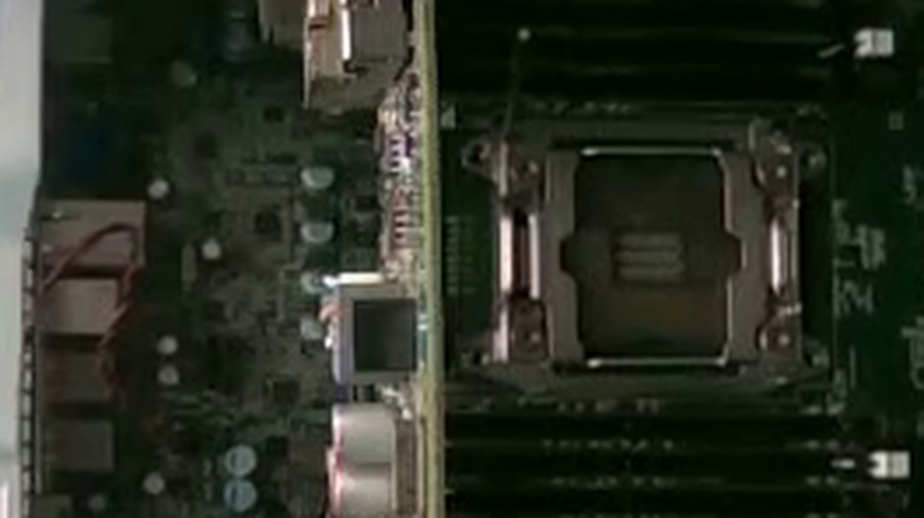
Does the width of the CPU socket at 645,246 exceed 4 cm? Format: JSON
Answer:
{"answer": true}
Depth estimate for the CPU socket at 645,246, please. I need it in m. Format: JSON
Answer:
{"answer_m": 0.381}
